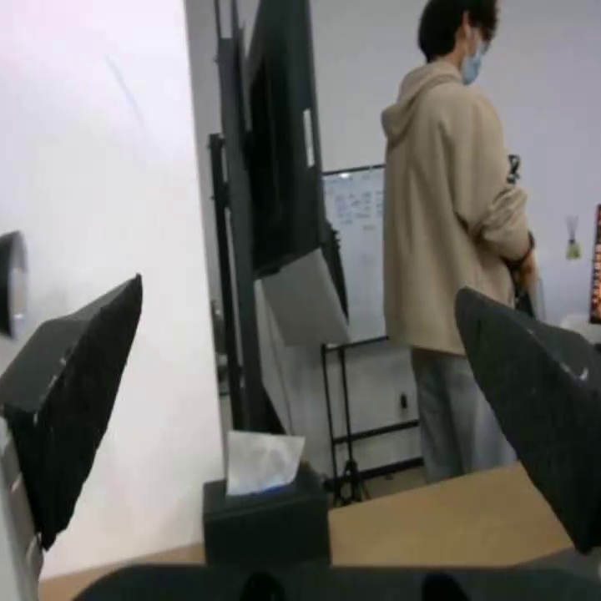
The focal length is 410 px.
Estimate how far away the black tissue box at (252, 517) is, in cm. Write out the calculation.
Real size ≈ 19.3 cm
Opposite edges: (203, 520), (326, 513)
Apparent size = √((326 - 203)² + (520 - 513)²) = 123 px
Distance from the camera = focal length · real size / apparent size = 410 · 19.3 / 123 = 64.3 cm
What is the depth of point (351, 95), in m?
3.18
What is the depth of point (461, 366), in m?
1.28
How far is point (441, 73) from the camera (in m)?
1.32
